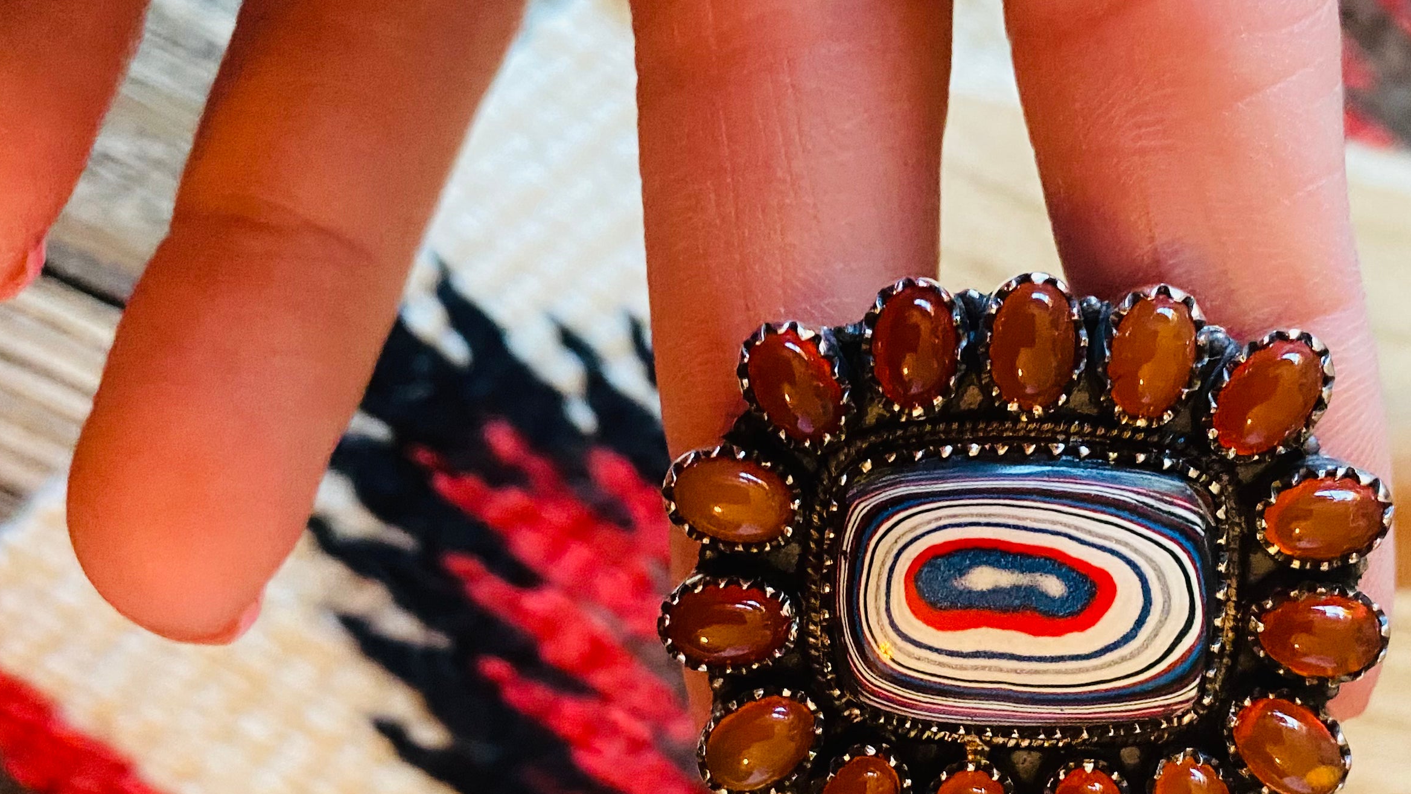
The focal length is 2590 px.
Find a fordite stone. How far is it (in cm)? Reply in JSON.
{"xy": [1025, 593], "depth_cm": 14.0}
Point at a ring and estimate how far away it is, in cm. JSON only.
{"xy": [1025, 583], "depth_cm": 14.0}
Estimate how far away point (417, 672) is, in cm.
19.4
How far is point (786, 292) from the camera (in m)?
0.155
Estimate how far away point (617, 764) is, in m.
0.194
